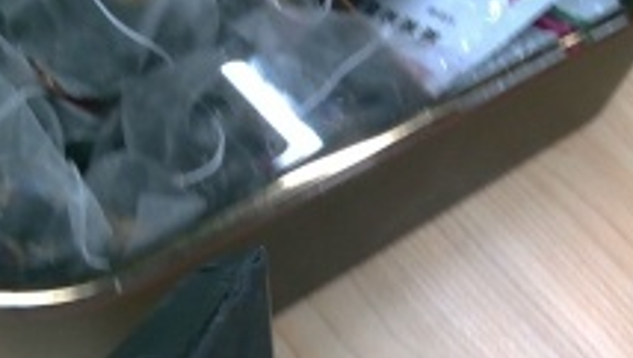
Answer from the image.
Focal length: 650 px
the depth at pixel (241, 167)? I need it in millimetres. Around 162 mm.
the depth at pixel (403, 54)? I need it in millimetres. Around 174 mm.
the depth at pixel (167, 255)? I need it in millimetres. Around 133 mm.
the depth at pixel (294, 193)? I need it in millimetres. Around 141 mm.
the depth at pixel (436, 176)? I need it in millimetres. Around 182 mm.
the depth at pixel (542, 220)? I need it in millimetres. Around 215 mm.
